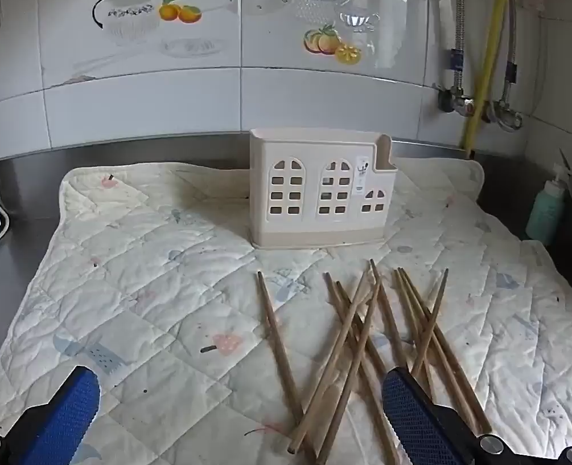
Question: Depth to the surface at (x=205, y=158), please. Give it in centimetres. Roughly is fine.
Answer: 54

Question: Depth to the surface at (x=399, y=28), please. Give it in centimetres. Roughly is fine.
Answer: 52

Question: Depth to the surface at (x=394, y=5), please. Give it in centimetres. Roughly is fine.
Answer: 50

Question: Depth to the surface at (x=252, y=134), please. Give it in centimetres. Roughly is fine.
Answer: 40

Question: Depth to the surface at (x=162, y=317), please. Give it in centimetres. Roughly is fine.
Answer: 32

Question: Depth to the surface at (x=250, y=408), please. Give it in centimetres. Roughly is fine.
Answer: 24

